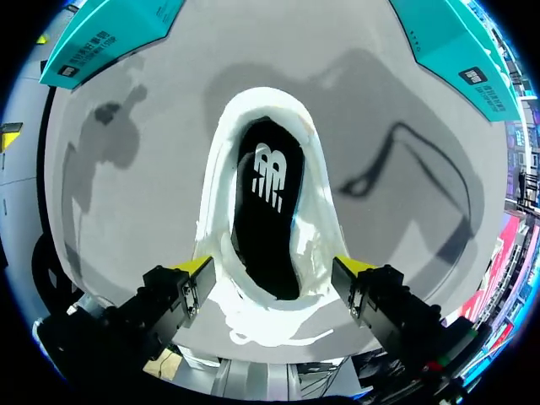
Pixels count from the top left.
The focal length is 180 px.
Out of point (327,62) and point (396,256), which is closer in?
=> Point (327,62)
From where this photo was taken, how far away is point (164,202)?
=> 8.0 inches
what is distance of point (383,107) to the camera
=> 7.1 inches
